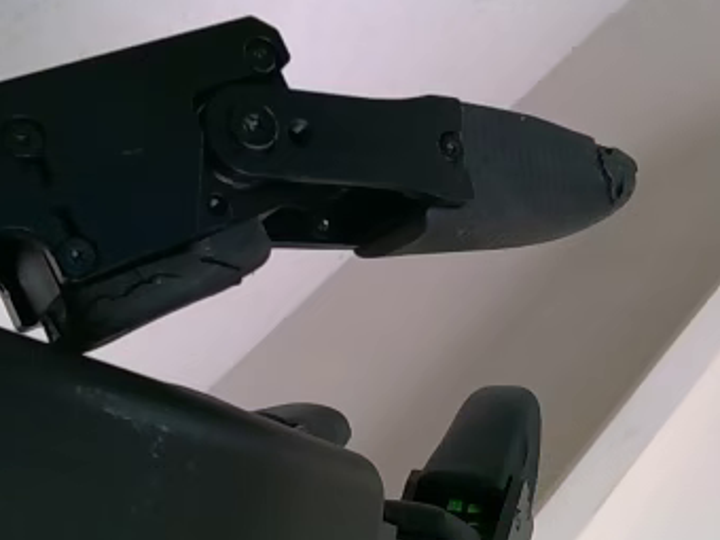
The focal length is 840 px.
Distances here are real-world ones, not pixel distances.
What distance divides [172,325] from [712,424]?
2.218 feet

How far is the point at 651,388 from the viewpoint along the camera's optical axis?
2.553 feet

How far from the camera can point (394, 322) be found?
989mm

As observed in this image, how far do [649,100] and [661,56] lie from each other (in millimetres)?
72

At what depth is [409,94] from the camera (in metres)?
0.60

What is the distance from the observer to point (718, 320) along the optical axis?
82.7 centimetres

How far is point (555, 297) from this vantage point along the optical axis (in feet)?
3.42

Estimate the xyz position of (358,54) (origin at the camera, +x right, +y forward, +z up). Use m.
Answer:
(-0.001, 0.499, 0.130)

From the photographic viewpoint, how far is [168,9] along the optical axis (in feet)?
1.12

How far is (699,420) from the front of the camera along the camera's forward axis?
95.9 cm

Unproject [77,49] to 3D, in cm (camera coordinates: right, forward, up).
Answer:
(-11.0, 31.6, 8.6)

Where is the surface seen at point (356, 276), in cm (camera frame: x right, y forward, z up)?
(-0.5, 96.2, -0.7)

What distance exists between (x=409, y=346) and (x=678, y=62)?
1.810 feet

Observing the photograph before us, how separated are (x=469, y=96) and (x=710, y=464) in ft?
1.70

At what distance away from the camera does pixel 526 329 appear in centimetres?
102.4

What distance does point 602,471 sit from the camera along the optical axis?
737 millimetres

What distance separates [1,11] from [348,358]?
717 millimetres
